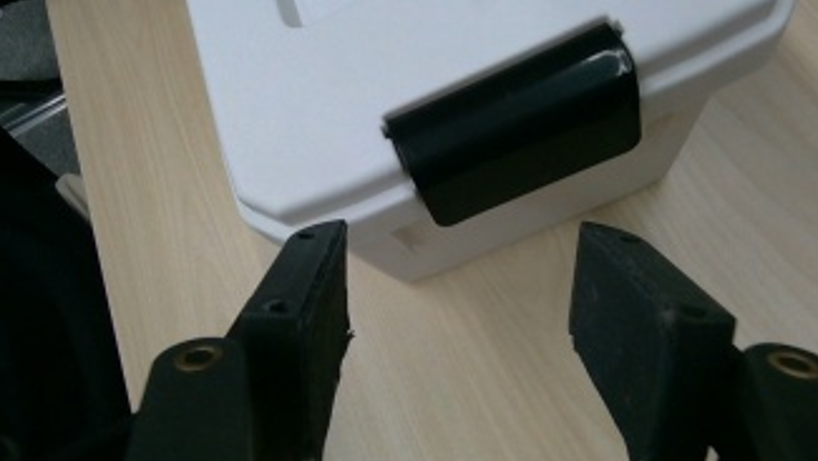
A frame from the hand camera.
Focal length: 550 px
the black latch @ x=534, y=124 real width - 3.6 centimeters
